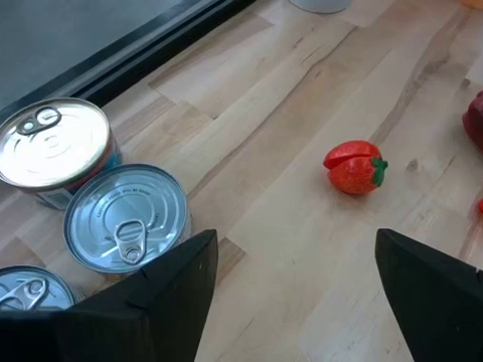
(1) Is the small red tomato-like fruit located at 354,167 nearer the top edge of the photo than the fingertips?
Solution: Yes.
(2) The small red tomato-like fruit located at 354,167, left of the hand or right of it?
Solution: Right.
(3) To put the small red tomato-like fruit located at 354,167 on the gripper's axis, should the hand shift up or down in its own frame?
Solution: Down.
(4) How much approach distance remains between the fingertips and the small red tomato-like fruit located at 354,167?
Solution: Around 6.0 in.
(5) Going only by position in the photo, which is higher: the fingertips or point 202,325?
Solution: The fingertips.
